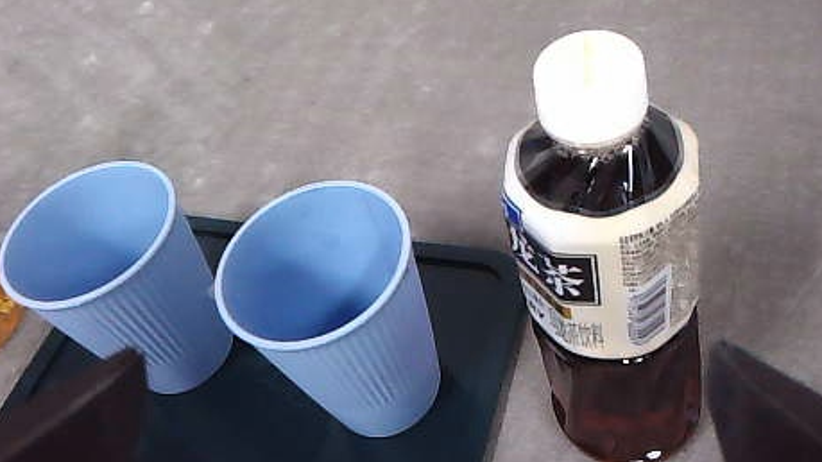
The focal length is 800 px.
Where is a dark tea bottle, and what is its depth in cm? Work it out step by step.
Pixel: (600, 178)
Endpoints: (513, 248), (697, 248)
Size in the image = 697 − 513 = 184 px
Physical size ≈ 5.7 cm
Depth = focal length × physical size / size in the image = 800 × 5.7 / 184 = 24.8 cm
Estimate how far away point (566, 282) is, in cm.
25.2
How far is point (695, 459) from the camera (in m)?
0.351
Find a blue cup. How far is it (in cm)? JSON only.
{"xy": [102, 255], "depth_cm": 41.4}
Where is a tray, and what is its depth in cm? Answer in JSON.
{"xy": [239, 448], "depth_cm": 39.7}
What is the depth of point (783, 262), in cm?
40.1
